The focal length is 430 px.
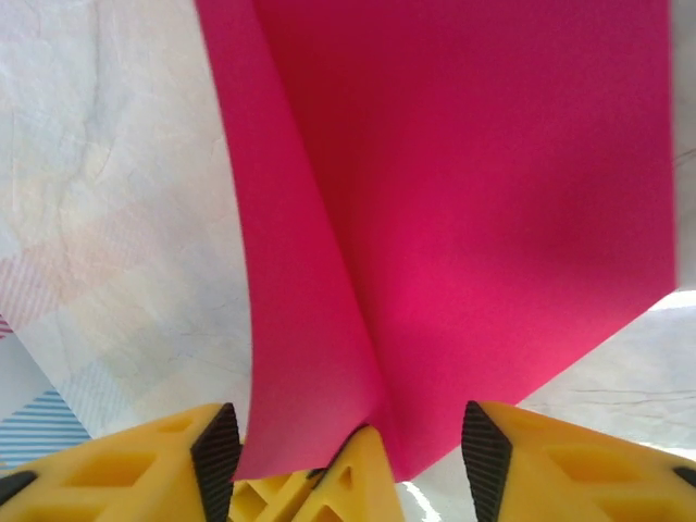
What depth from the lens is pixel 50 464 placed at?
0.065 m

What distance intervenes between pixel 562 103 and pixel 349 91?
0.171 feet

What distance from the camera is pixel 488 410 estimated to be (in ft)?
0.269

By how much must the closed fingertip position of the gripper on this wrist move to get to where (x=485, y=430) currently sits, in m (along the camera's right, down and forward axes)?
(0.025, -0.004, -0.013)

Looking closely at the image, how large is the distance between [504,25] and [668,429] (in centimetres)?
11.3

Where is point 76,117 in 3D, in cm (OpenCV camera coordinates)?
(-12.8, -7.0, 20.4)

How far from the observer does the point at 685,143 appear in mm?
85

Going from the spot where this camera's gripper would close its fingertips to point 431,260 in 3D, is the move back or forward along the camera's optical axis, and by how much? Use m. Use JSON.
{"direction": "forward", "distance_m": 0.031}

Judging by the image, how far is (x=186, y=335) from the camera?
25.0 centimetres

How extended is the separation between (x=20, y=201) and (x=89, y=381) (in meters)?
0.202

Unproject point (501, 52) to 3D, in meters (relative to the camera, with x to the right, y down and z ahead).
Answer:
(0.035, -0.046, 0.094)

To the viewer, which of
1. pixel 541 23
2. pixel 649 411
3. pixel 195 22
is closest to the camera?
pixel 541 23

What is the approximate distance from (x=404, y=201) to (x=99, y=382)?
39.3cm

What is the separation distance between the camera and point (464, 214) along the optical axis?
0.369 ft

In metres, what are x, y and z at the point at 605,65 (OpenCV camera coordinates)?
(0.053, -0.040, 0.085)

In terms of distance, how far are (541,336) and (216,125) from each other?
12.9 cm

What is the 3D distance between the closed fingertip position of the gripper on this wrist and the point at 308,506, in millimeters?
54

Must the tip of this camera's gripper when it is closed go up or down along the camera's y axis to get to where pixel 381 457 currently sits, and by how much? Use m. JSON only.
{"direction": "down", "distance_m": 0.026}

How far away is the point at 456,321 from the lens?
13.1 centimetres

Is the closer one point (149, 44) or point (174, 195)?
point (149, 44)

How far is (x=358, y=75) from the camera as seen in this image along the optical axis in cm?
11.1

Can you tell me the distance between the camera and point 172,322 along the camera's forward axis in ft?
0.826

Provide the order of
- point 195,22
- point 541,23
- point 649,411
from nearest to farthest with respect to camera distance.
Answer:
point 541,23
point 649,411
point 195,22

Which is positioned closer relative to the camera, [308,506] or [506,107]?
[506,107]

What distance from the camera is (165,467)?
0.064 meters

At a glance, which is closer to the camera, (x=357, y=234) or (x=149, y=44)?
(x=357, y=234)

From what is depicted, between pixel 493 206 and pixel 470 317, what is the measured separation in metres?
0.037
